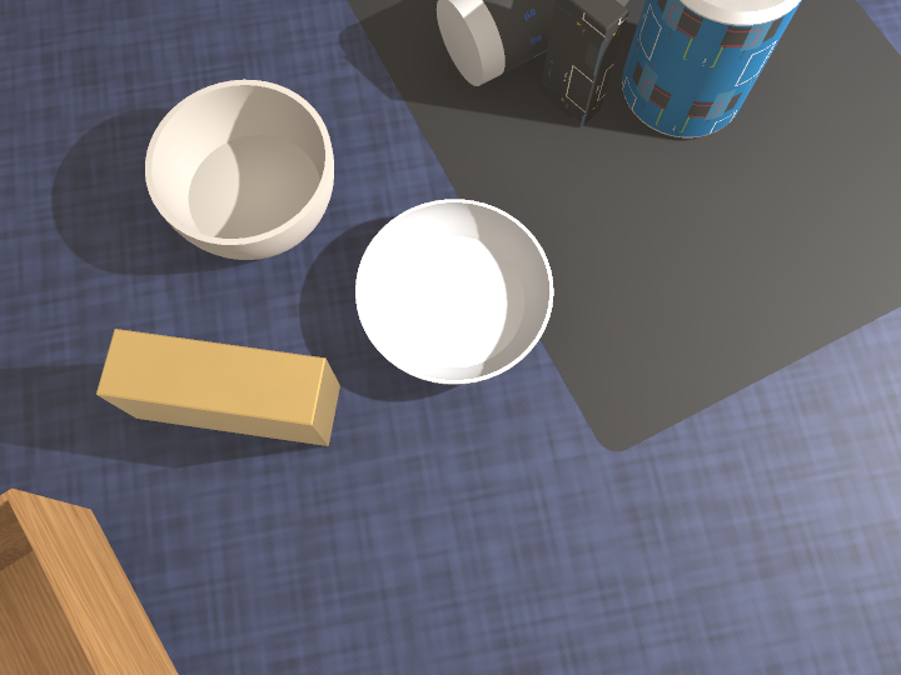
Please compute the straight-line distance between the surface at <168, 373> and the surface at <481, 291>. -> 6.7 inches
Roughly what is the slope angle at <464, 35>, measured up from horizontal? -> 89°
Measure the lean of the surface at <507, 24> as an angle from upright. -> 51°
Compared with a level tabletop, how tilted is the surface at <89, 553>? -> 90°
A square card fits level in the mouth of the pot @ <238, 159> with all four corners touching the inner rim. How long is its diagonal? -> 3.7 inches
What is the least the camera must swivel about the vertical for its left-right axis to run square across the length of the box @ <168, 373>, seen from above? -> 81°
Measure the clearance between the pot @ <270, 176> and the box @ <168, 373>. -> 2.2 inches
